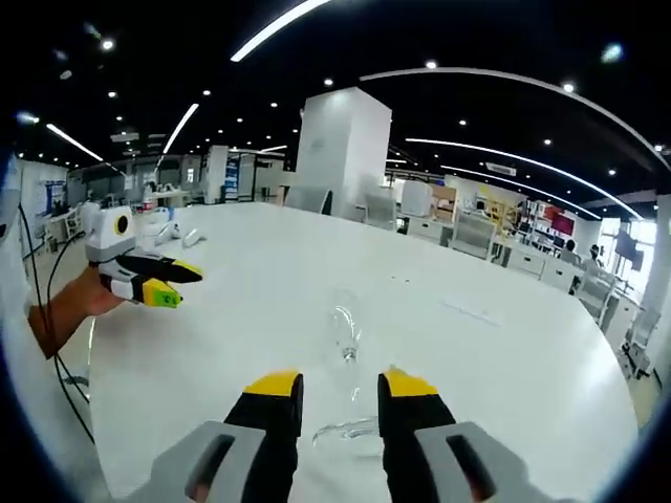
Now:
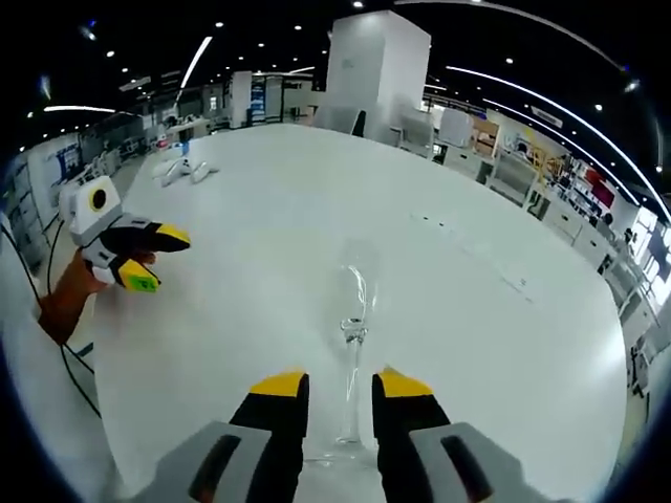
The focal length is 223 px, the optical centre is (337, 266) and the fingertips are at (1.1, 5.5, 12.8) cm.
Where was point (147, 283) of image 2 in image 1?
[169, 298]
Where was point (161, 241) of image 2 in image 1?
[177, 272]
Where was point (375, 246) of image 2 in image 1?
[355, 298]
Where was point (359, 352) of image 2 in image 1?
[351, 370]
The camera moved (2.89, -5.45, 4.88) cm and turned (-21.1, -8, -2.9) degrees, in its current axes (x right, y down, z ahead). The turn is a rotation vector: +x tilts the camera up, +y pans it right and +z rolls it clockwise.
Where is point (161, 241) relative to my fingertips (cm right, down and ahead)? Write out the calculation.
In image 1: (177, 272)
Lens distortion: too large to triangulate
Depth ≈ 19.9 cm
Right of the camera ≈ -20.5 cm
Down from the camera ≈ -3.0 cm
From the fingertips = (right, down, depth) - fingertips = (-20.5, -3.0, 19.9) - (1.1, 5.5, 12.8) = (-21.6, -8.5, 7.1) cm
If I closed now, would that point be between the fingertips? no
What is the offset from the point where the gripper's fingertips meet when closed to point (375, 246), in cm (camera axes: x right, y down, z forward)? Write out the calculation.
In image 1: (355, 298)
Lens distortion: small
Corrected for the turn = (355, 298) rotated by (21.1, 8, 2.9) degrees = (388, 216)
Shift in y = 216 - 246 = -30 px
Pixels from centre = 216 - 266 = -50 px
Depth = (focal length * move down - pixels from centre * move ahead) / shift = (223 * (-5.45) - (-50) * 4.88) / (-30) = (-1215.35 - (-244)) / (-30) = -971.35 / (-30) = 32.4 cm
Right of the camera = (x - centre x) * depth / focal length = (375 - 337) * 32.4 / 223 = 5.5 cm
Down from the camera = (y - centre y) * depth / focal length = (246 - 266) * 32.4 / 223 = -2.9 cm
From the fingertips = (right, down, depth) - fingertips = (5.5, -2.9, 32.4) - (1.1, 5.5, 12.8) = (4.4, -8.4, 19.6) cm
If I closed now, would that point be between the fingertips? no
